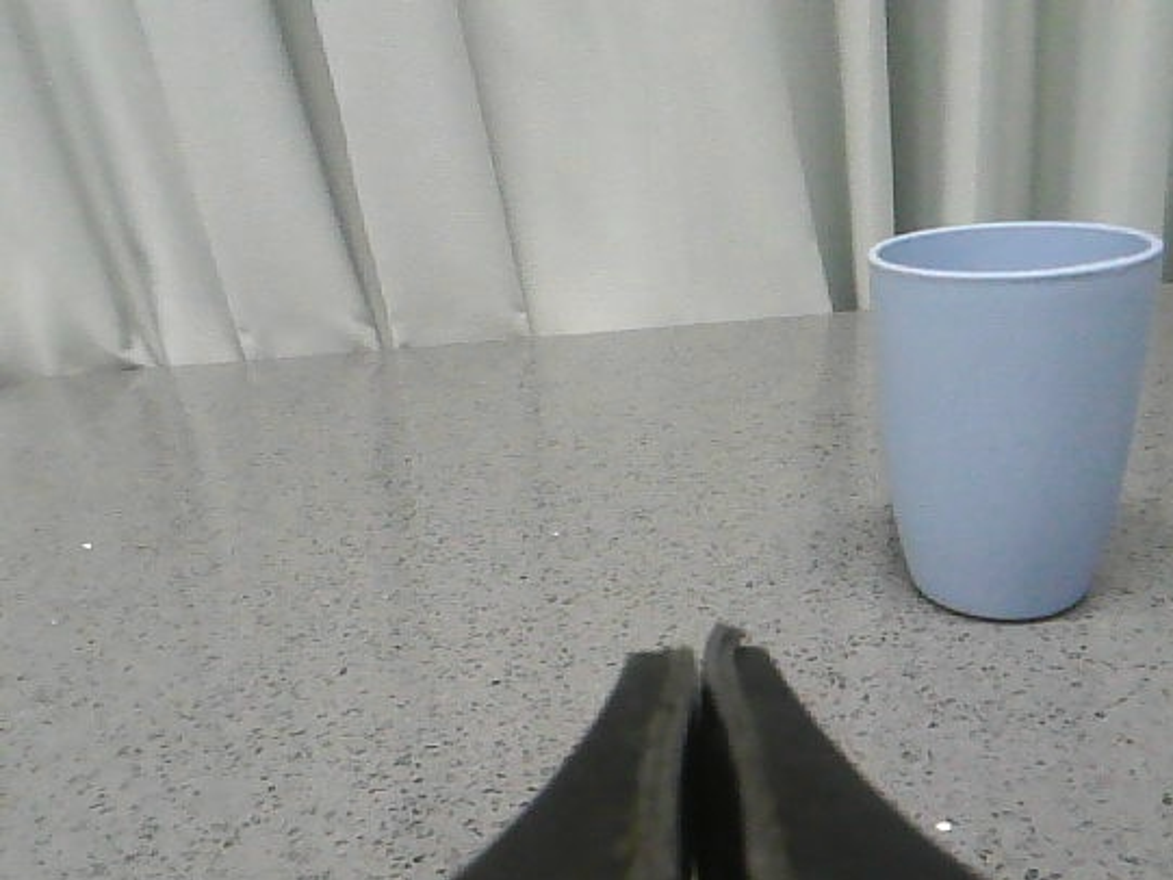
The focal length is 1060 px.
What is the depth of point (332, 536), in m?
0.407
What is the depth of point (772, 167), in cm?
64.9
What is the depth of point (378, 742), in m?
0.279
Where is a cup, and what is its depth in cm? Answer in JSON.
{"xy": [1013, 326], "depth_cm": 26.5}
